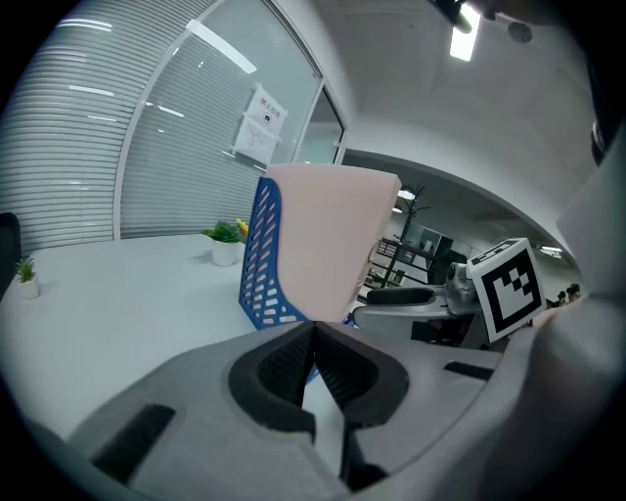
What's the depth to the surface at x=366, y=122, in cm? 189
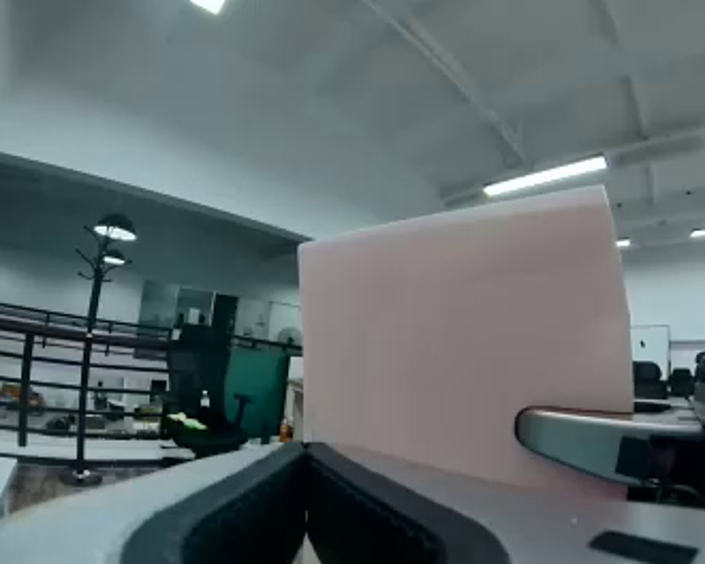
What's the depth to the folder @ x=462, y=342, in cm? 21
